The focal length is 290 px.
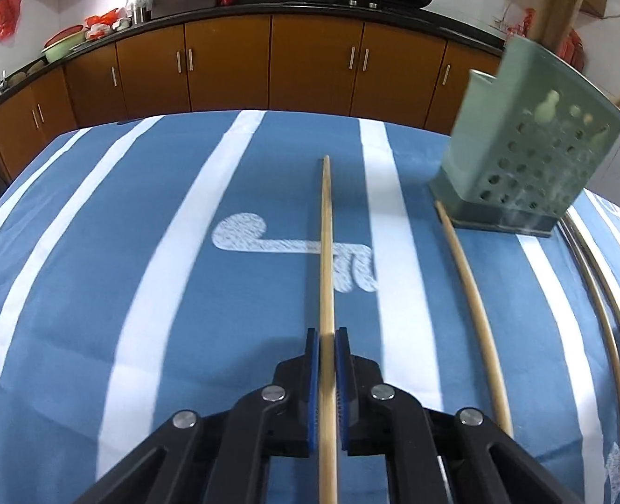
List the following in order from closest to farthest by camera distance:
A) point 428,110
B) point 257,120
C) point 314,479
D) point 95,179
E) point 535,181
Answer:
point 314,479 < point 535,181 < point 95,179 < point 257,120 < point 428,110

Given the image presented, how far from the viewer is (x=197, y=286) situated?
145 mm

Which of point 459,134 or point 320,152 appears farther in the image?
point 320,152

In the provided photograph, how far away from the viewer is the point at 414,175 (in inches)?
9.09

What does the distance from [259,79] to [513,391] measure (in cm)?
134.1

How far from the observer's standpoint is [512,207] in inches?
7.00

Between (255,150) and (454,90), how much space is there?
1312 mm

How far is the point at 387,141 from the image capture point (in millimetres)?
268

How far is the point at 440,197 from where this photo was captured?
0.668ft

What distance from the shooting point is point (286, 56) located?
1.017 m

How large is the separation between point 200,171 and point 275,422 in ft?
0.657

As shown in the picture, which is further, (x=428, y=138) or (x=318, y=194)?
(x=428, y=138)

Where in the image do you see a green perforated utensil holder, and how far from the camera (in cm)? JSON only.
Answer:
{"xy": [528, 163], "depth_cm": 14.5}

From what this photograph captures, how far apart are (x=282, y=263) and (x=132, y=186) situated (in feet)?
0.496

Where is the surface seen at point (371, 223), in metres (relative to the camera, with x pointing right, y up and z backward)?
(0.040, 0.019, -0.186)

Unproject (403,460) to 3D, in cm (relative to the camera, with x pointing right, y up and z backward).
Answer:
(1.9, -4.4, -4.7)

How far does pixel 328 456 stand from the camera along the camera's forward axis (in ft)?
0.295

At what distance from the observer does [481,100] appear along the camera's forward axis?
0.140 metres

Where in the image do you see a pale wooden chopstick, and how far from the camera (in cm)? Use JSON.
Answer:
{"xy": [326, 242], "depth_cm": 16.3}
